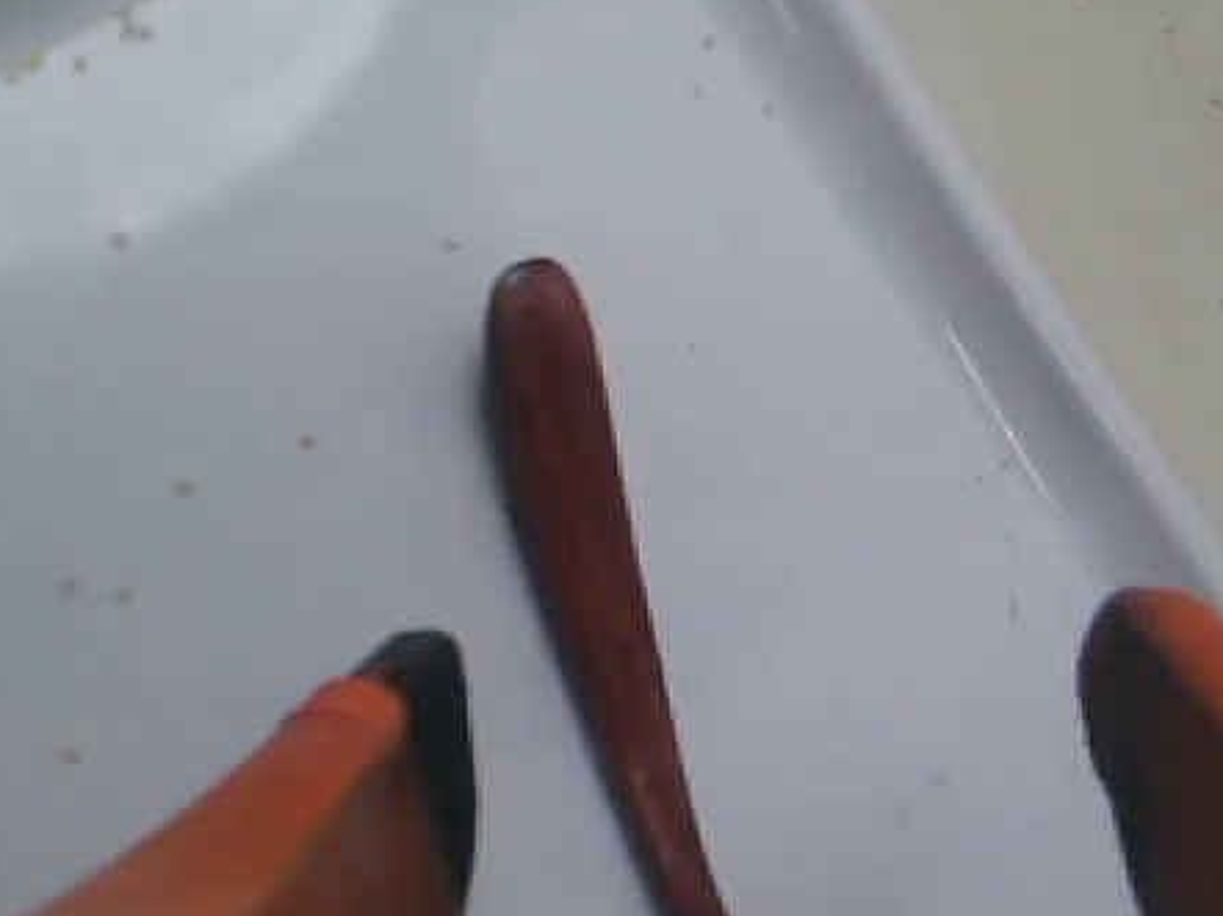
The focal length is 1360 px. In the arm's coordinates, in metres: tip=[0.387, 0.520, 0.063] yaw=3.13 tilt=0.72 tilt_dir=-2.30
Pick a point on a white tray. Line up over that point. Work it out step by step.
White tray: at (231, 161)
Spot straight below the gripper: (509, 679)
Error right in the image ≈ -0.039 m
Error up in the image ≈ 0.066 m
Image right, in the arm's axes = (cos(yaw), sin(yaw)) = (cos(3.13), sin(3.13)) = (-1.000, 0.012)
Image up, in the arm's axes = (-sin(yaw), cos(yaw)) = (-0.012, -1.000)
Move = error right · image right + error up · image up = -0.039 · (-1.000, 0.012) + 0.066 · (-0.012, -1.000) = (0.038, -0.066) m
Target = tip + move = (0.387, 0.520) + (0.038, -0.066) = (0.425, 0.454) m
Distance to move = √(0.038² + (-0.066)²) = 0.076 m
Lined up before the move (within 0.02 m)? 0.076 ≥ 0.02, so no
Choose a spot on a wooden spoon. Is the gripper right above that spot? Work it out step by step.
Wooden spoon: at (579, 493)
Spot straight below the gripper: (509, 679)
Error right in the image ≈ 0.006 m
Error up in the image ≈ 0.024 m
Image right, in the arm's axes = (cos(yaw), sin(yaw)) = (cos(3.13), sin(3.13)) = (-1.000, 0.012)
Image up, in the arm's axes = (-sin(yaw), cos(yaw)) = (-0.012, -1.000)
Move = error right · image right + error up · image up = 0.006 · (-1.000, 0.012) + 0.024 · (-0.012, -1.000) = (-0.006, -0.024) m
Target = tip + move = (0.387, 0.520) + (-0.006, -0.024) = (0.381, 0.496) m
Distance to move = √((-0.006)² + (-0.024)²) = 0.025 m
Lined up (within 0.02 m)? 0.025 ≥ 0.02, so no
